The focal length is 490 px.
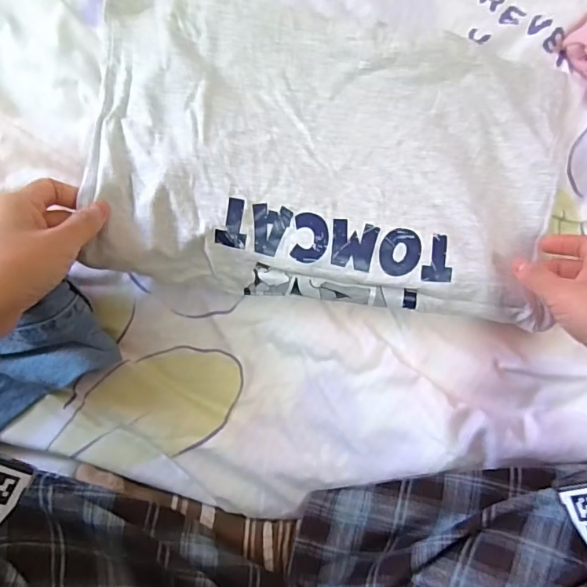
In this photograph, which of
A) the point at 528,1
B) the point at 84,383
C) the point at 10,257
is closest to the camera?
the point at 10,257

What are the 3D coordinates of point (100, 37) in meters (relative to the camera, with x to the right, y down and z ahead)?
(-0.167, -0.222, 0.437)

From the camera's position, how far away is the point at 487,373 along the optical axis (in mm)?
429

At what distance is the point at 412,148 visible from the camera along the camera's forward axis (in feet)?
1.372

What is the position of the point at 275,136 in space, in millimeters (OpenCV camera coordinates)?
(-15, -128, 405)

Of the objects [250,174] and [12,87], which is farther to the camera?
[12,87]

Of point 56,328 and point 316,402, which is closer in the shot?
point 56,328

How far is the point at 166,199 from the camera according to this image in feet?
1.212

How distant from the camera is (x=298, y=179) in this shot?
38.8cm

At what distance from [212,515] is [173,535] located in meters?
0.049

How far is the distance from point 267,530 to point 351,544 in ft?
0.250

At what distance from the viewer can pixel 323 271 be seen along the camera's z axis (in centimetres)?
38.1

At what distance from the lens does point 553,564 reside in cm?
31.7

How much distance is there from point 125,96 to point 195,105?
58 millimetres

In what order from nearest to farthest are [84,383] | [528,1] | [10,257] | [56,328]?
[10,257] → [56,328] → [84,383] → [528,1]

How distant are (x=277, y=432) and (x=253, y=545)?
95 millimetres

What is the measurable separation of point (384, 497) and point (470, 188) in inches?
10.50

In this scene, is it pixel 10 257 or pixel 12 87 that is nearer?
pixel 10 257

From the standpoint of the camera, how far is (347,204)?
388 mm

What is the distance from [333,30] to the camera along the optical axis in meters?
0.430

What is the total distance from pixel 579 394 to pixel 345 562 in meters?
0.244

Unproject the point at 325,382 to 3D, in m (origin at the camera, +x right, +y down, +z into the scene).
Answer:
(0.028, 0.077, 0.425)

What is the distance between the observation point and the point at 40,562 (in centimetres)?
30.3
